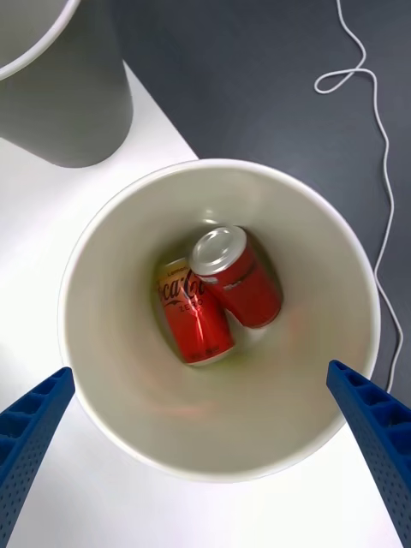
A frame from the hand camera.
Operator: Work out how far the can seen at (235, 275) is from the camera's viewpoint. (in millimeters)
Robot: Around 346 mm
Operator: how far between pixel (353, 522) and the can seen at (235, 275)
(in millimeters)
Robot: Around 380 mm
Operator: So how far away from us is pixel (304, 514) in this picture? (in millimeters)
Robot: Around 442 mm
